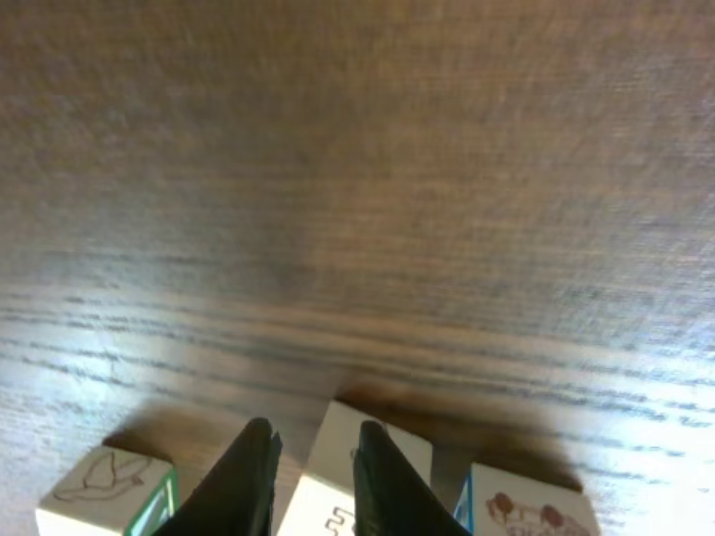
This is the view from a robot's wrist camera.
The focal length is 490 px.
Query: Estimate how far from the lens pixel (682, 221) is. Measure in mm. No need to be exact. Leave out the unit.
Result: 107
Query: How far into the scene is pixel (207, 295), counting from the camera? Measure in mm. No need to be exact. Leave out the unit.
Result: 134
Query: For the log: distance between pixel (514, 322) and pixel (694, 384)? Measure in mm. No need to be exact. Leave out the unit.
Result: 42
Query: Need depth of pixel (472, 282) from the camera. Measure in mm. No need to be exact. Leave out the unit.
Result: 119
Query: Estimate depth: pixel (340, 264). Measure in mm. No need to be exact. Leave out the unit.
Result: 124
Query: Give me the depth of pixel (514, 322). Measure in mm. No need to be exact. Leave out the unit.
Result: 120
